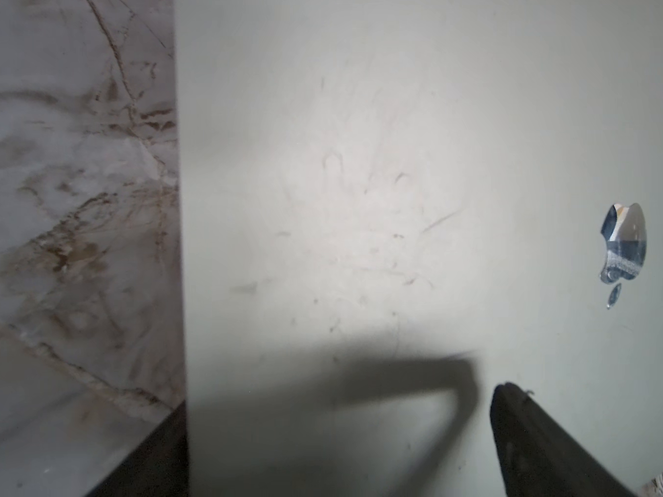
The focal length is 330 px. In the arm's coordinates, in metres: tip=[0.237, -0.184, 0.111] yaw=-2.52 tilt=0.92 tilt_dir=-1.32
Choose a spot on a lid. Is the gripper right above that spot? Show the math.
Lid: pixel (382, 138)
Spot straight below the gripper: (362, 403)
Error right in the image ~ -0.012 m (measured parallel to the ground, though from here the point appears right of the landing spot)
Error up in the image ~ 0.058 m
Image right, in the arm's axes = (cos(yaw), sin(yaw)) = (cos(-2.52), sin(-2.52)) = (-0.813, -0.582)
Image up, in the arm's axes = (-sin(yaw), cos(yaw)) = (0.582, -0.813)
Move = error right * image right + error up * image up = -0.012 * (-0.813, -0.582) + 0.058 * (0.582, -0.813) = (0.044, -0.040) m
Target = tip + move = (0.237, -0.184) + (0.044, -0.040) = (0.281, -0.224) m
Distance to move = sqrt(0.044**2 + (-0.040)**2) = 0.059 m
Lined up (within 0.02 m)? 0.059 >= 0.02, so no
